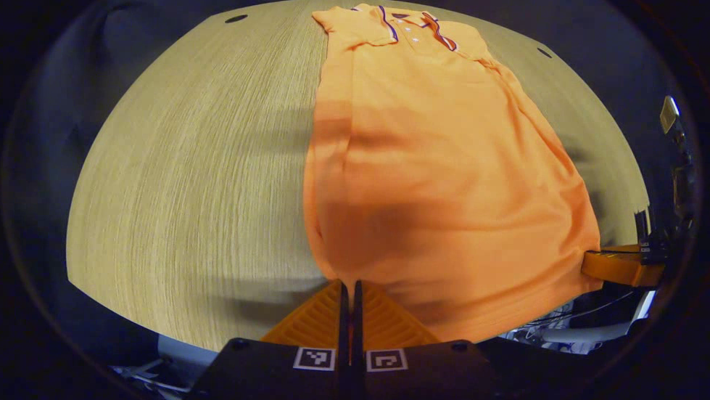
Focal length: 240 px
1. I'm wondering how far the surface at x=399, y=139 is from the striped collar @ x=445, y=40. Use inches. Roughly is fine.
Somewhere around 11 inches.
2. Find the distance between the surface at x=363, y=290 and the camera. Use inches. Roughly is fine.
5 inches.
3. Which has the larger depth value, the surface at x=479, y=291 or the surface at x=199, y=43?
It would be the surface at x=199, y=43.
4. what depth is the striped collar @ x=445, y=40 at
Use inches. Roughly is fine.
10 inches, roughly.
